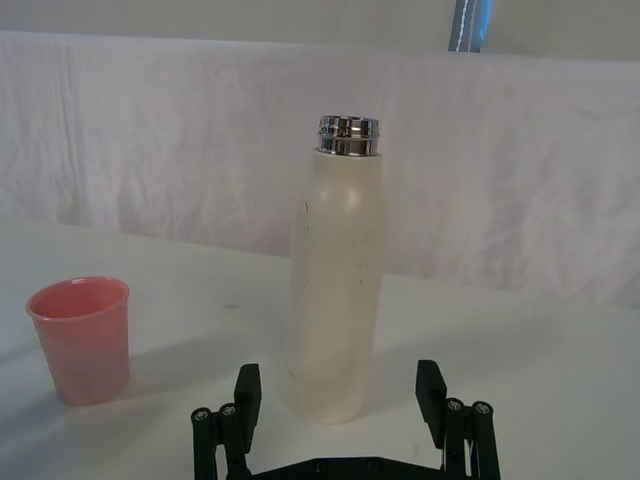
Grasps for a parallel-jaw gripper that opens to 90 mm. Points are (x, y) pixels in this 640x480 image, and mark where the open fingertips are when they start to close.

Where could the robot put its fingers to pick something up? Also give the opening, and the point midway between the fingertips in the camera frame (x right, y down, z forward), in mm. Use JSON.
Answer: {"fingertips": [[15, 345], [145, 315]], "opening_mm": 90, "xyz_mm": [-186, 69, 310]}

